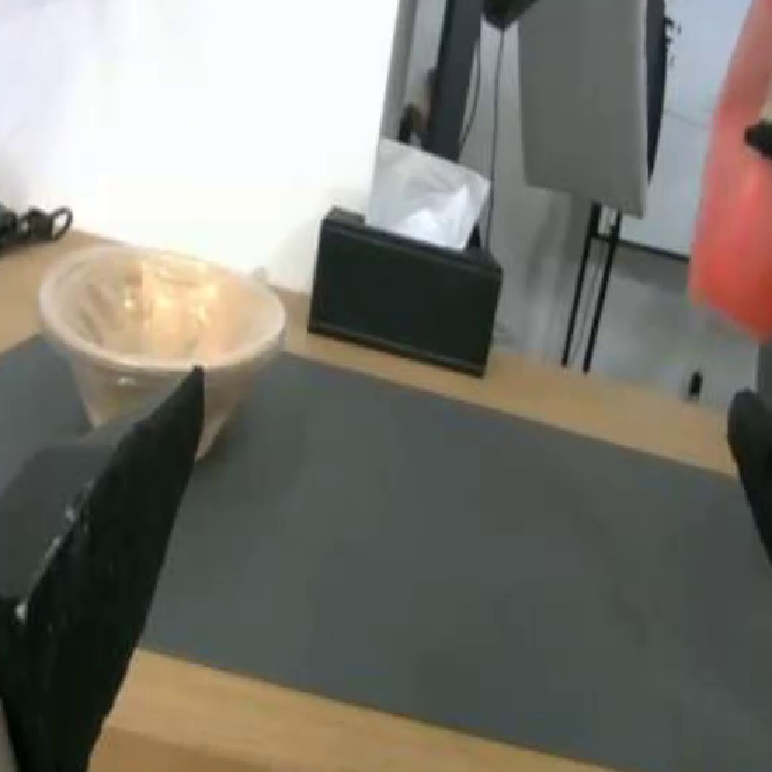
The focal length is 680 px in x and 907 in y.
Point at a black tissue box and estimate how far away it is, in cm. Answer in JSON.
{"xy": [392, 294], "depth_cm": 71.0}
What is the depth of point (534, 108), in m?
1.97
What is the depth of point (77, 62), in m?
0.81
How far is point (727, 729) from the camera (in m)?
0.33
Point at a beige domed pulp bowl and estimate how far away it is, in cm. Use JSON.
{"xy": [134, 317], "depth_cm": 48.9}
